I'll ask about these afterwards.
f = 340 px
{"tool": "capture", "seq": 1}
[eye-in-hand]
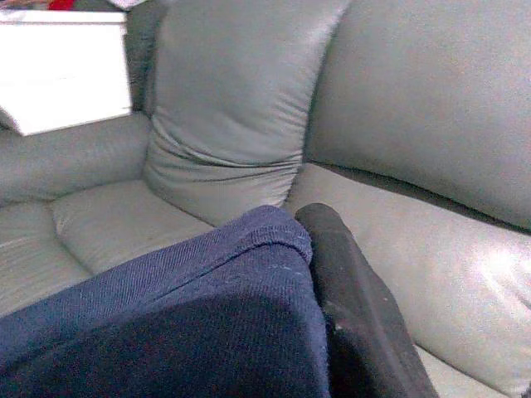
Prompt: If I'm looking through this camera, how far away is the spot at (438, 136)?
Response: 54.0 cm from the camera.

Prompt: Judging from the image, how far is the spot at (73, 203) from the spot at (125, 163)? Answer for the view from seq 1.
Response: I'd say 17.8 cm.

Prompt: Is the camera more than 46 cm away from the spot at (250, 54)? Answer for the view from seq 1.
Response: yep

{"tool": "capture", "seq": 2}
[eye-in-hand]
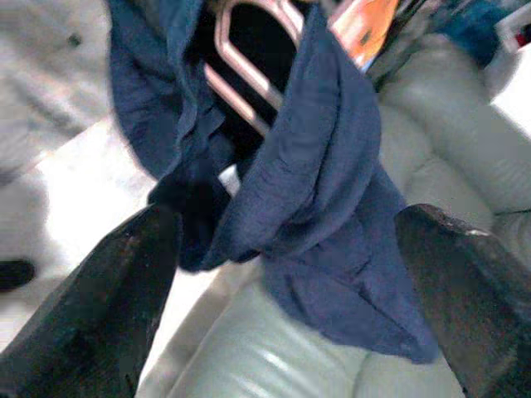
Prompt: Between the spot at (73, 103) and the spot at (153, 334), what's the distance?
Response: approx 111.9 cm

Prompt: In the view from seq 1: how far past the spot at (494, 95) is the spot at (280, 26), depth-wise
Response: About 20.2 cm further away.

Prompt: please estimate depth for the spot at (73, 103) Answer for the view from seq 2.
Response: Roughly 100.8 cm from the viewpoint.

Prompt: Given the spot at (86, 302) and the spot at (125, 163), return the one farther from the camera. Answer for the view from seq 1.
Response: It's the spot at (125, 163).

